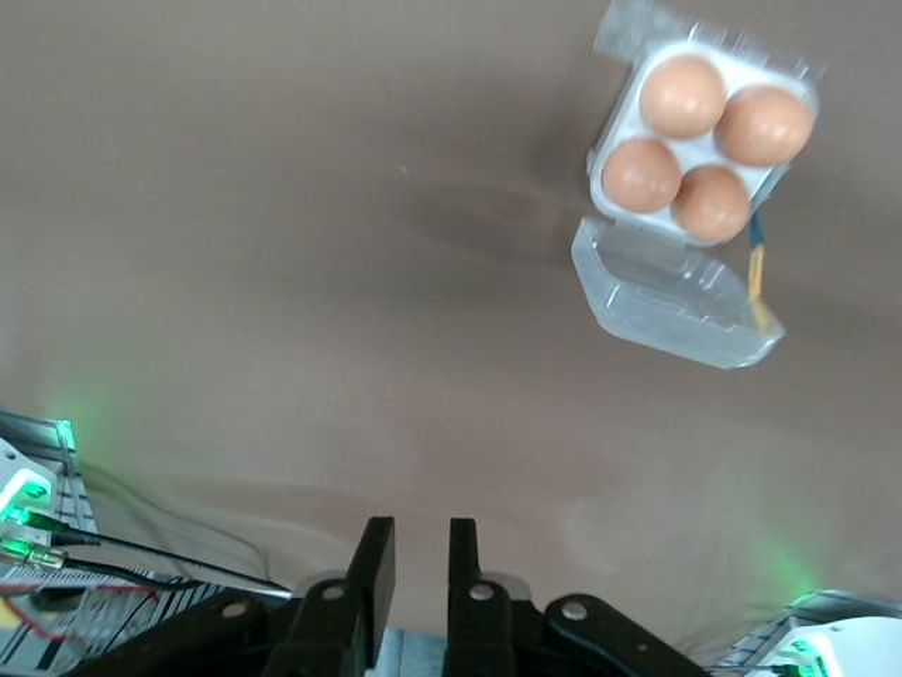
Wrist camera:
**Question:** Quick check: width of the brown egg at (765, 126)?
**Answer:** Approximately 4.2 cm

